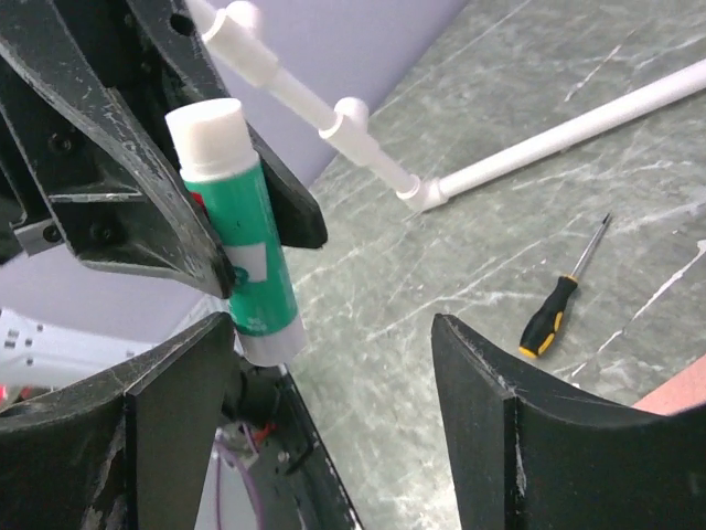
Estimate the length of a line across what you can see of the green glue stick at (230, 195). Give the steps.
Physical span ≈ 7.3 cm
Edges: (198, 103), (289, 362)
Apparent span = √((289 − 198)² + (362 − 103)²) = 275 px
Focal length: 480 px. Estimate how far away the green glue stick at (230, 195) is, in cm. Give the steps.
Distance from the camera = focal length × physical span ÷ apparent span = 480 × 7.3 ÷ 275 = 12.7 cm
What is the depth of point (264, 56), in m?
0.42
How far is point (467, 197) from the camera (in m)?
0.58
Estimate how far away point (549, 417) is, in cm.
6.4
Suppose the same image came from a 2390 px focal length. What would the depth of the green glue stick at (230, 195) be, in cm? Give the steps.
Distance from the camera = focal length × physical span ÷ apparent span = 2390 × 7.3 ÷ 275 = 63.4 cm
